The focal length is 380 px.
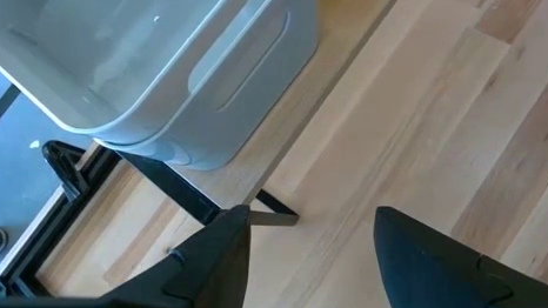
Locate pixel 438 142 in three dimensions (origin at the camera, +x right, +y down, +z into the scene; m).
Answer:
(0.152, -0.010, 0.347)

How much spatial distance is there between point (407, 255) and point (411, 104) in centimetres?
30.7

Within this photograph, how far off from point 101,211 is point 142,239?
6.2 centimetres

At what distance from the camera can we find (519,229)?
0.310 meters

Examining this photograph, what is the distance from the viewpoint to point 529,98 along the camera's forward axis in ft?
1.106

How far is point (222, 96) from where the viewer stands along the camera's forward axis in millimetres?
175

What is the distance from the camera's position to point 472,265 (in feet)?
0.226

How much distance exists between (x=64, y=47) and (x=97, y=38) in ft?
0.078

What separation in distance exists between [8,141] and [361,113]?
5.957ft

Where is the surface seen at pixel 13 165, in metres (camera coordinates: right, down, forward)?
(-1.113, 0.048, 1.647)

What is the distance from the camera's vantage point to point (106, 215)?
16.34 inches

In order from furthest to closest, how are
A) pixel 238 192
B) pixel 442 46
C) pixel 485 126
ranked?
pixel 442 46 → pixel 485 126 → pixel 238 192

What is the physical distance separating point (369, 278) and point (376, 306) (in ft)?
0.078

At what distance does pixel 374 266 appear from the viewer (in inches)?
13.05

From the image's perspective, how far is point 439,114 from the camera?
35.4cm

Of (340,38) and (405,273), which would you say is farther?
(340,38)

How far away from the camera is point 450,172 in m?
0.337

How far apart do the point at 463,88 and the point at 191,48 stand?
0.990 feet

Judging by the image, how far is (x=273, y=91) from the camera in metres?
0.217

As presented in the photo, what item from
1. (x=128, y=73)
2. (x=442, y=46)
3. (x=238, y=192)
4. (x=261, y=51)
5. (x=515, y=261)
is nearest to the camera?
(x=261, y=51)

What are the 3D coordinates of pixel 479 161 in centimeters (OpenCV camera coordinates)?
(18.3, 0.7, 33.3)

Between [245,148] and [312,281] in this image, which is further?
[312,281]

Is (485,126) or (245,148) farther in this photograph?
(485,126)
